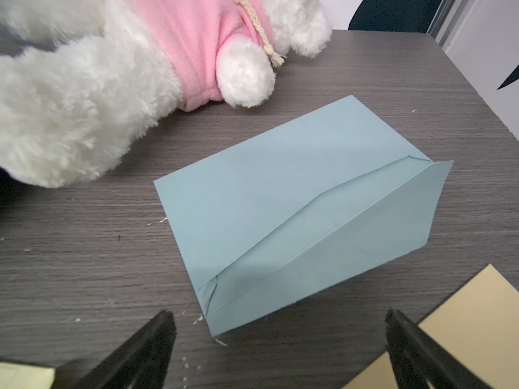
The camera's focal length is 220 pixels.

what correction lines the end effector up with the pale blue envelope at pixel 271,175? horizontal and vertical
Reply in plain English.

1.2 cm to the left and 2.2 cm up, then it's aligned.

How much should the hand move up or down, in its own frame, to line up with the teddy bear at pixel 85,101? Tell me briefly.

Approximately 7.8 cm up.

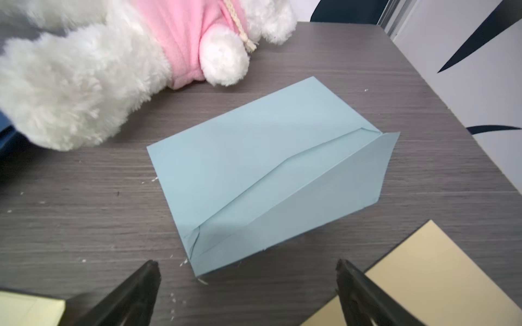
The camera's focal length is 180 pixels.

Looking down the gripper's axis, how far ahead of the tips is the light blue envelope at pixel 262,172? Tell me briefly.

Approximately 8.1 cm.

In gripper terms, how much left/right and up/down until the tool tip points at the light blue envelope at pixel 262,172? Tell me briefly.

Jog 0.9 cm to the right and 0.9 cm up.

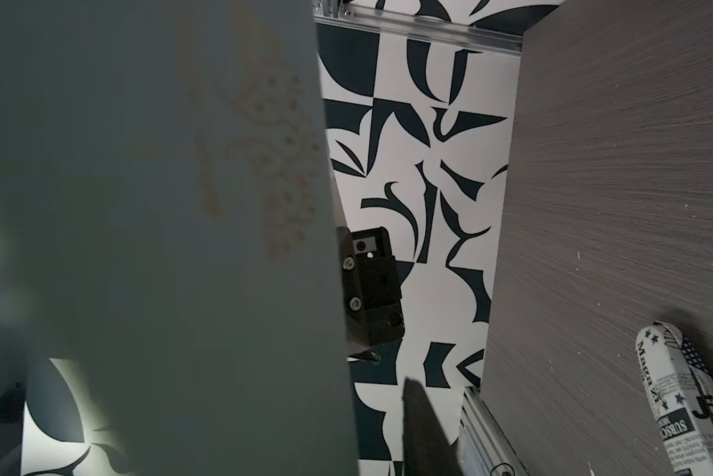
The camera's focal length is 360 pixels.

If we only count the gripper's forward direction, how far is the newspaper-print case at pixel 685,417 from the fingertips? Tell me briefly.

Looks like 12.4 cm.

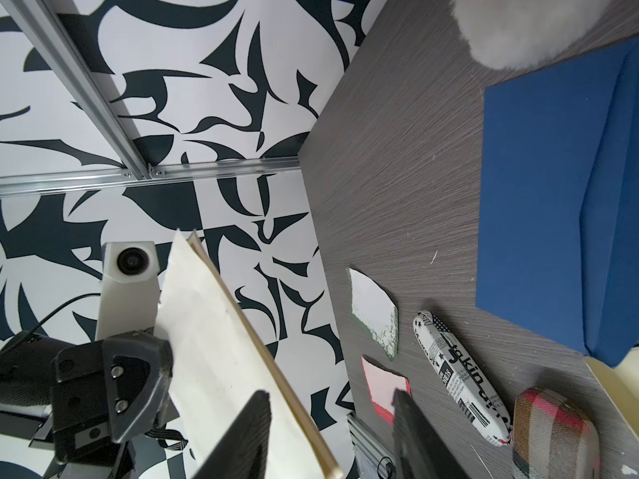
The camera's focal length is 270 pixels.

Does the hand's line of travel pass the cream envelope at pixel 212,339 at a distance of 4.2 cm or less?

no

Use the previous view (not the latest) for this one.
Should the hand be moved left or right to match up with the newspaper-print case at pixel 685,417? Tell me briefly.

Right, no doubt.

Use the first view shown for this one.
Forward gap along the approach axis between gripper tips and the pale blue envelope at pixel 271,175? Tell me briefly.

10.6 cm more.

